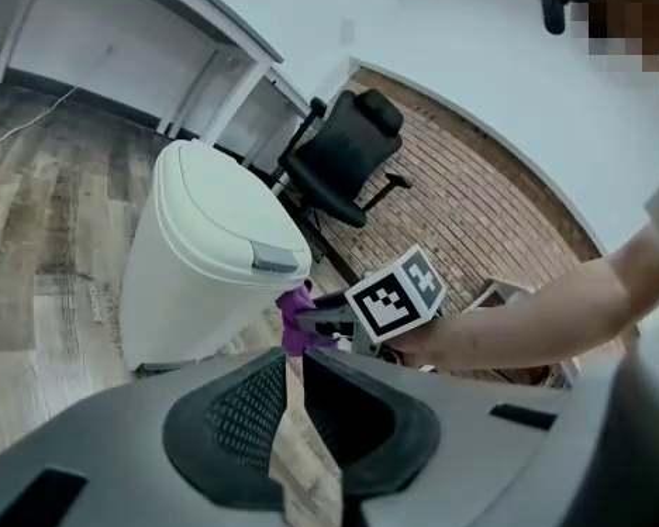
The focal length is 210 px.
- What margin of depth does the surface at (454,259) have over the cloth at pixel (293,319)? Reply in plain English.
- The surface at (454,259) is 0.986m farther back.
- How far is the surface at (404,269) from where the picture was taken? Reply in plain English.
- Roughly 0.204m from the viewpoint.
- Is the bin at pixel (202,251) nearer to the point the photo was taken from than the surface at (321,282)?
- Yep
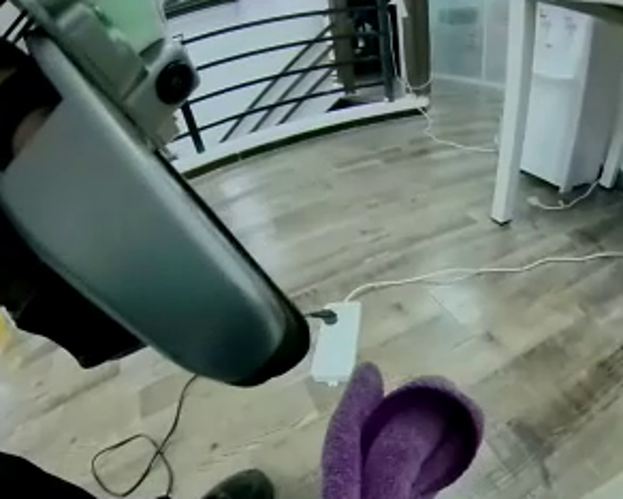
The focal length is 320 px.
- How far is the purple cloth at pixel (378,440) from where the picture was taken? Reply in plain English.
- Roughly 0.093m from the viewpoint.
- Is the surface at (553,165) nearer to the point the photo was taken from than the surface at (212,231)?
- Nope
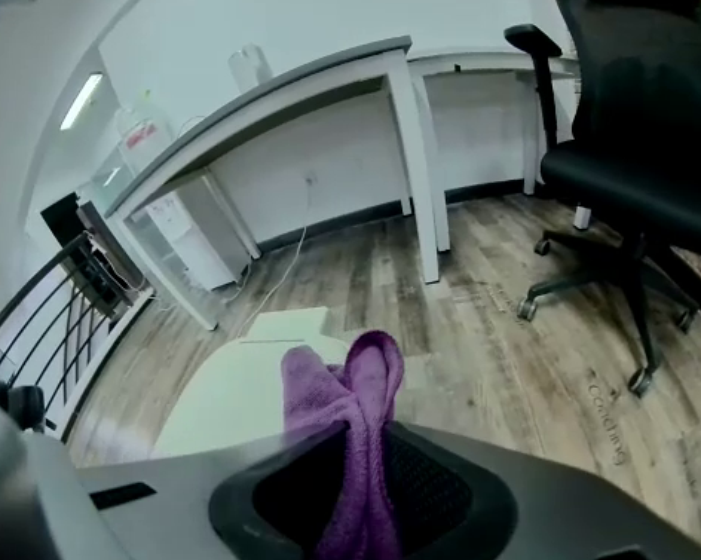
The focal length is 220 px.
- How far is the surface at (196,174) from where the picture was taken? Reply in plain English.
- Roughly 1.189m from the viewpoint.
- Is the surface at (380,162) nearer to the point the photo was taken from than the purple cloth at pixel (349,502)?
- Nope
